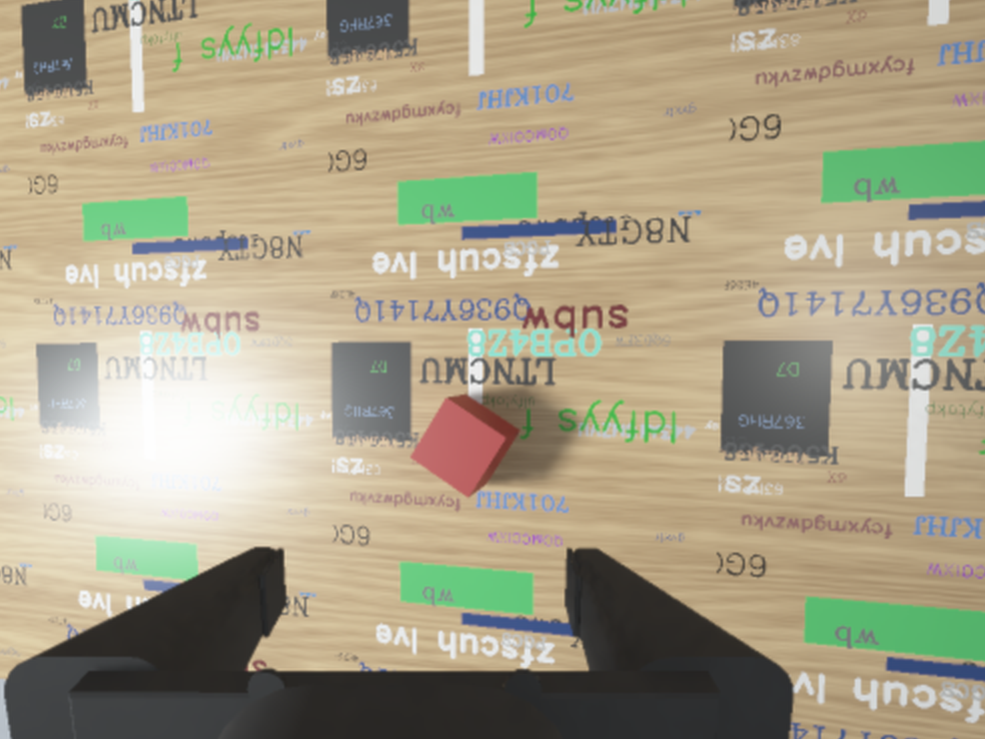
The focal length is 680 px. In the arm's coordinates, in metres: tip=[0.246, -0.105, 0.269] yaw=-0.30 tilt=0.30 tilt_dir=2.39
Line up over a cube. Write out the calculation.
Cube: pixel (465, 443)
Spot straight below the gripper: (552, 458)
Error right in the image ≈ -0.034 m
Error up in the image ≈ 0.011 m
Image right, in the arm's axes = (cos(yaw), sin(yaw)) = (cos(-0.30), sin(-0.30)) = (0.955, -0.296)
Image up, in the arm's axes = (-sin(yaw), cos(yaw)) = (0.296, 0.955)
Move = error right × image right + error up × image up = -0.034 × (0.955, -0.296) + 0.011 × (0.296, 0.955) = (-0.029, 0.021) m
Target = tip + move = (0.246, -0.105) + (-0.029, 0.021) = (0.217, -0.084) m
Length of the move = √((-0.029)² + 0.021²) = 0.036 m
Lined up to begin with (within 0.02 m)? 0.036 ≥ 0.02, so no
